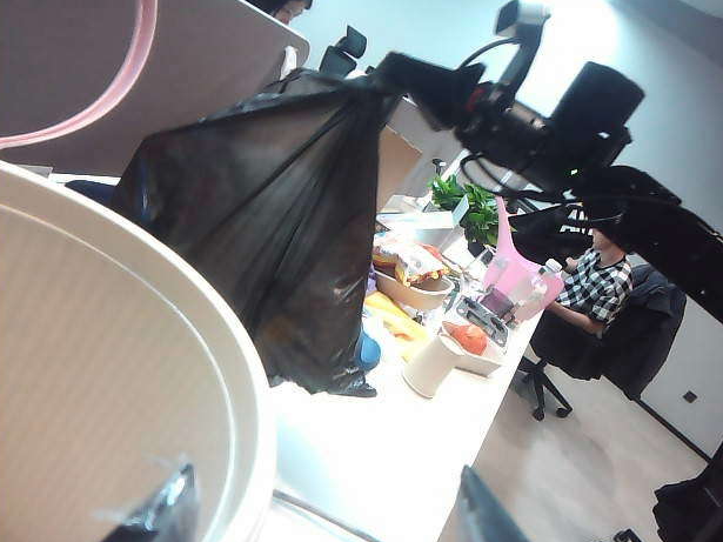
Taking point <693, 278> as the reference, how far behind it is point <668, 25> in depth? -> 3578mm
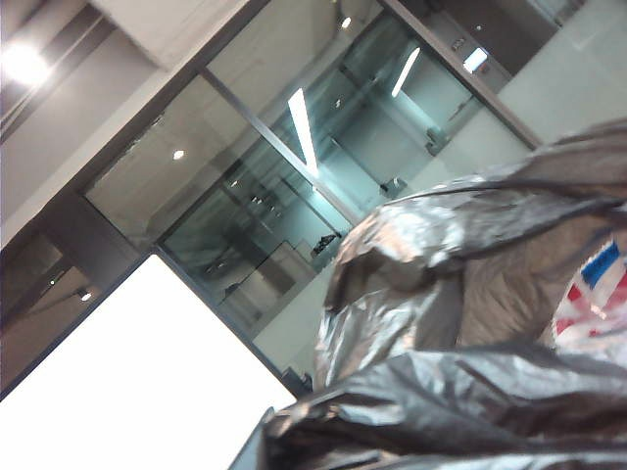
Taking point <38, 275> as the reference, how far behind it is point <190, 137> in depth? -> 488mm
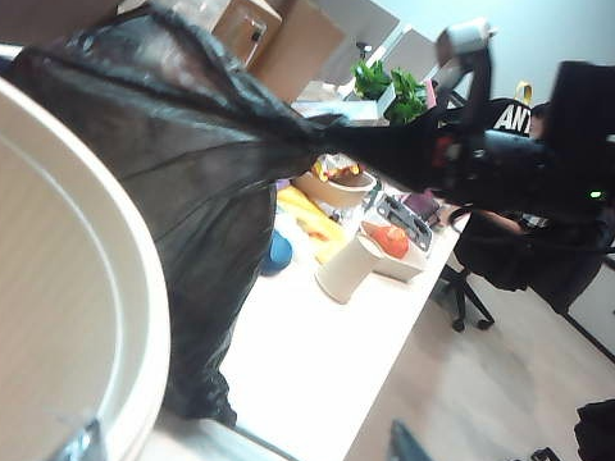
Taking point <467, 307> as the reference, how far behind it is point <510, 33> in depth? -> 726mm
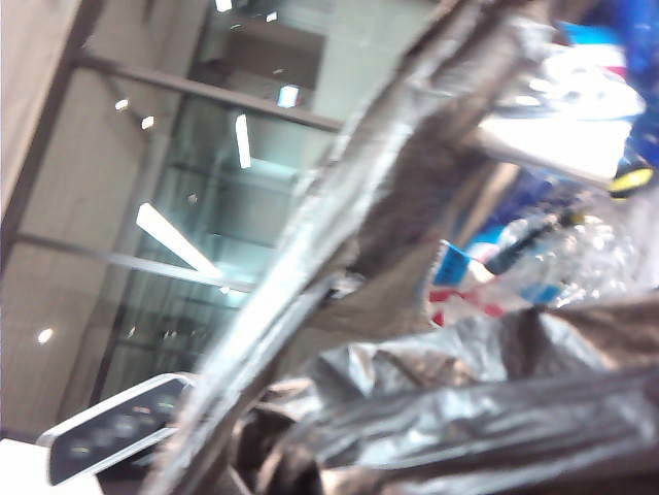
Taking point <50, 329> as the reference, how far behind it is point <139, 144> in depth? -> 556mm
